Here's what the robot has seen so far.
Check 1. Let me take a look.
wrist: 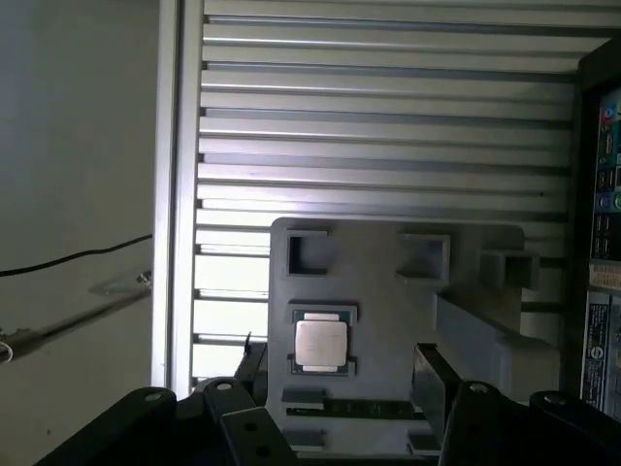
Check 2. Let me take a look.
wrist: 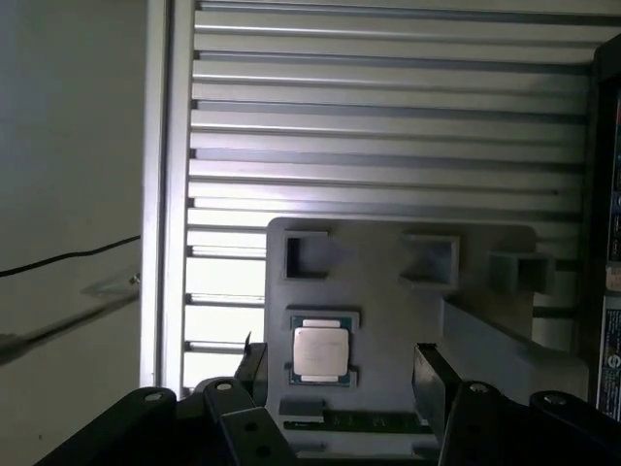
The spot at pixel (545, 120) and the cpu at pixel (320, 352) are 25.9 centimeters apart.
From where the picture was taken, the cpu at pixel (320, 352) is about 29.6 centimeters away.
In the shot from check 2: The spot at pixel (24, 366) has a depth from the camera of 116.4 centimeters.
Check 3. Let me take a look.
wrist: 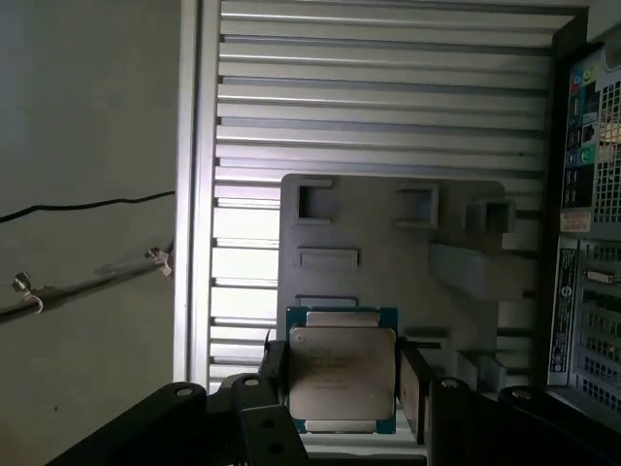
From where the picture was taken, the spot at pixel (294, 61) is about 37.1 centimeters away.
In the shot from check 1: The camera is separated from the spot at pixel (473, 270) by 32.8 centimeters.
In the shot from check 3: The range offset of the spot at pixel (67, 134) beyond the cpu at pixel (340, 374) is 105.0 centimeters.
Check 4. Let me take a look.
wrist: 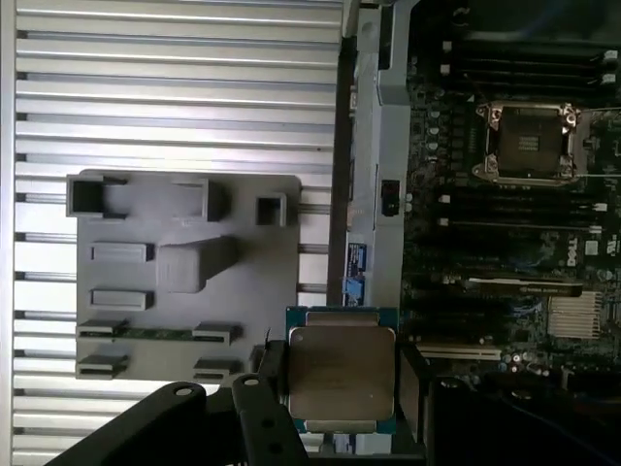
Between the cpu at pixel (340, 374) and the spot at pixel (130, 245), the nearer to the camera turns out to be the cpu at pixel (340, 374).
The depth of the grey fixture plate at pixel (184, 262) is 23.8 centimeters.
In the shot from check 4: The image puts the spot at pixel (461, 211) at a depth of 35.4 centimeters.
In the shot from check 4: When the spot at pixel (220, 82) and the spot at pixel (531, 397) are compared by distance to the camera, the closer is the spot at pixel (531, 397).
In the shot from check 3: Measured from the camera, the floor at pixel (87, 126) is 120.4 centimeters away.
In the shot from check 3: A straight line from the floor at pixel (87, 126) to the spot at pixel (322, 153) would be 113.0 centimeters long.
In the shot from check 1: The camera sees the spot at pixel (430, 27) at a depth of 32.5 centimeters.
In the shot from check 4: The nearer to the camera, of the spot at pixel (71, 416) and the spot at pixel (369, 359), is the spot at pixel (369, 359).
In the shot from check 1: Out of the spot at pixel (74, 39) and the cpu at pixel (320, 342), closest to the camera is the cpu at pixel (320, 342).
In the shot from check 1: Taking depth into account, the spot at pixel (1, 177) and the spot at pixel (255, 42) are 124.7 centimeters apart.
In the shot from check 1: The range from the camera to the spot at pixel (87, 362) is 118.7 centimeters.
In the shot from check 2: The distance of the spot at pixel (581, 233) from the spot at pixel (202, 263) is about 31.1 centimeters.
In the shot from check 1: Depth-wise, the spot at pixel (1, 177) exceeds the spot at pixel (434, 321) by 84.7 centimeters.
